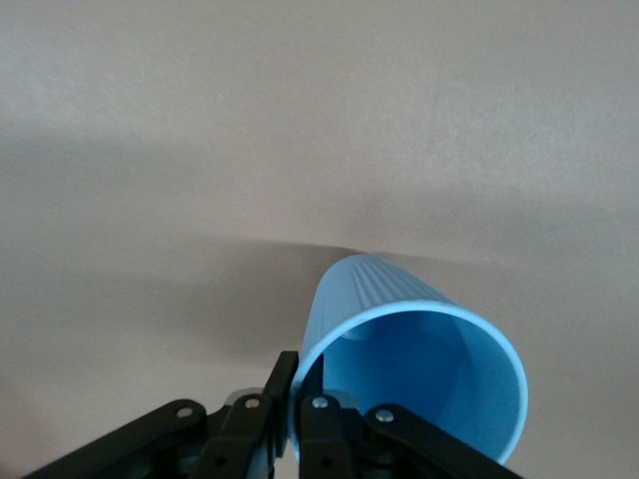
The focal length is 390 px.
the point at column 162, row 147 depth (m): 0.213
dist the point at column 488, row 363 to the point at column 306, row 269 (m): 0.115
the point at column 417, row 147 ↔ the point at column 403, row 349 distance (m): 0.116
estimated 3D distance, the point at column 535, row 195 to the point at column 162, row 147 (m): 0.221
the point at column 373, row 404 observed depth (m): 0.185
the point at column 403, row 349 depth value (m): 0.216
